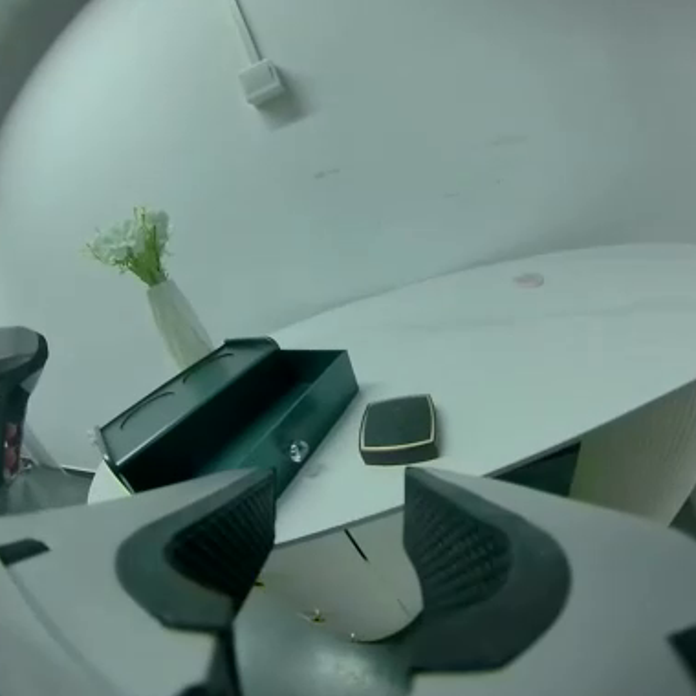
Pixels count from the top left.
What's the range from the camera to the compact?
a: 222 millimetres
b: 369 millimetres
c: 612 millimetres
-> a
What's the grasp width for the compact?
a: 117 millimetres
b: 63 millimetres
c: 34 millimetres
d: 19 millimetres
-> b
